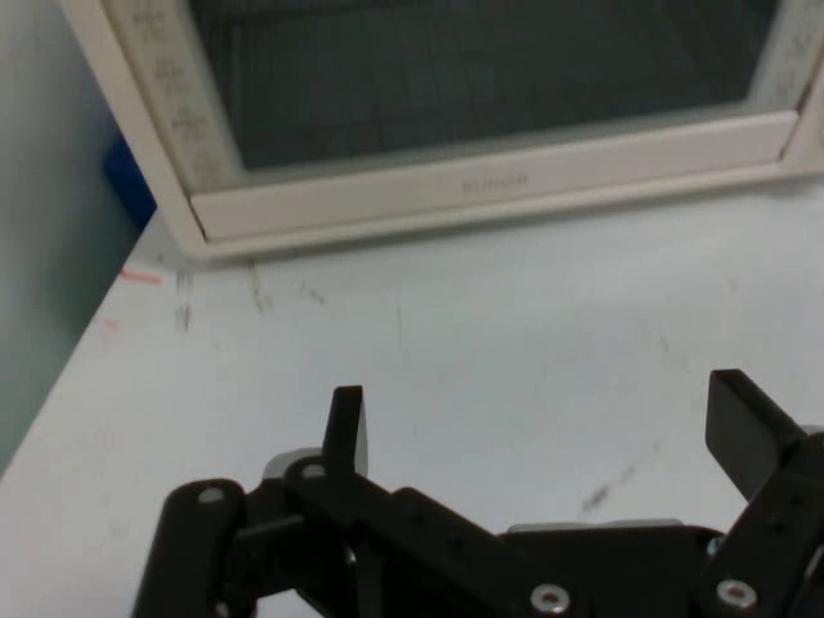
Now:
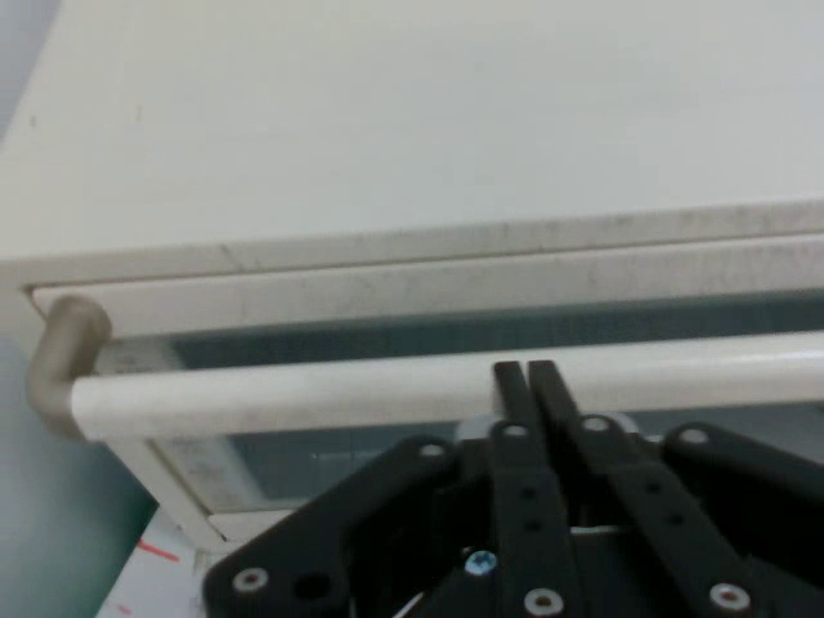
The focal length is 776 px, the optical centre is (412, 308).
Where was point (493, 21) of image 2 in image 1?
out of view
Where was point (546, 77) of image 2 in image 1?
out of view
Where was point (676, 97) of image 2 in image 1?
out of view
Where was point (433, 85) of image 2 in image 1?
out of view
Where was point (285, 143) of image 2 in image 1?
out of view
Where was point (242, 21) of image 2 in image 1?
out of view
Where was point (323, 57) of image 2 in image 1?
out of view
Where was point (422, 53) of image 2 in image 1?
out of view
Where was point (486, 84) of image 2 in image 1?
out of view
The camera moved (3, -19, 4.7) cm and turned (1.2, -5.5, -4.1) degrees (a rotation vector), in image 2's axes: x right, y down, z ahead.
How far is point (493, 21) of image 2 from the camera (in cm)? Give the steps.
Same point in image 1: out of view, so can't triangulate
Estimated depth ≈ 32.1 cm
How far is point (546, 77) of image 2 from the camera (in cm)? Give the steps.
Same point in image 1: out of view, so can't triangulate
Estimated depth ≈ 29.5 cm
